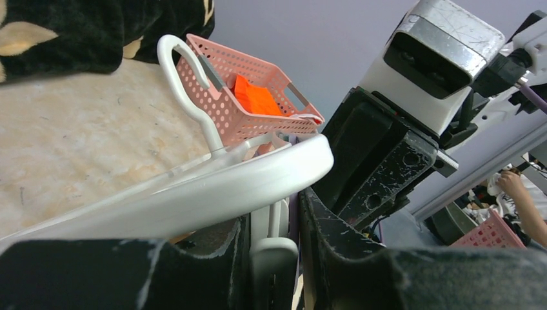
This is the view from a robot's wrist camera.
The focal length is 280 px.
The distance from the camera to point <235, 117> is 43.7 cm.
distance from point <144, 55> to point <333, 130> is roughly 44.6 cm
Looking through the camera, point <333, 130> is about 18.1 cm away.
The camera is separated from point <325, 72> by 77.8 cm.
The straight-line distance between point <325, 72> and point <355, 183> is 66.1 cm.
Of point <364, 113> and point <495, 221>, the one in front from the camera's view is point <364, 113>.
